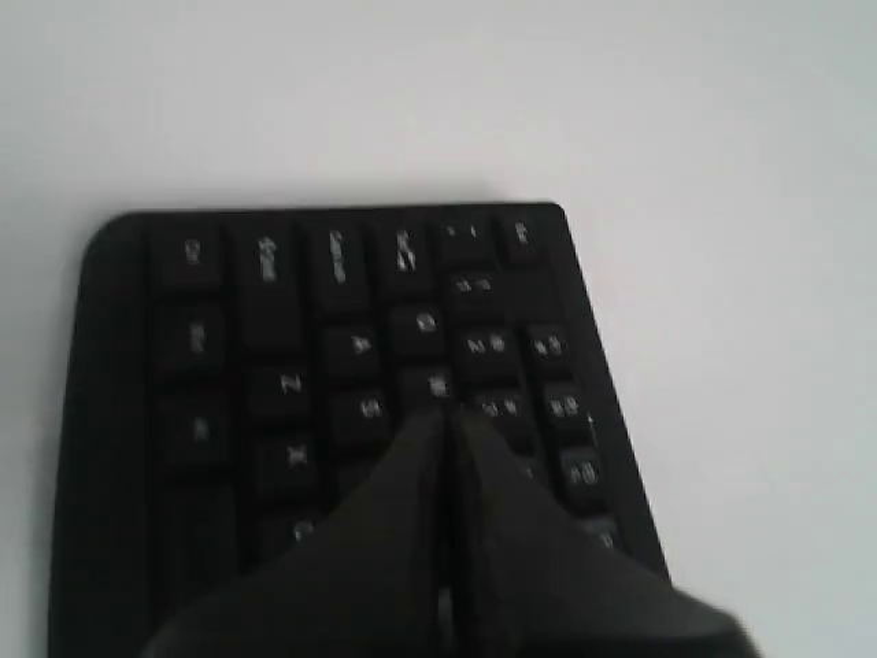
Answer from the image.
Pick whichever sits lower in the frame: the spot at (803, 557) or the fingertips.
The spot at (803, 557).
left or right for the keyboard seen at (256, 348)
Left.
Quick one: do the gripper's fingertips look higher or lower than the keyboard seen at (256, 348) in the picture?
Lower.
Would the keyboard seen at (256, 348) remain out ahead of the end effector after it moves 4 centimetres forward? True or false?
True.
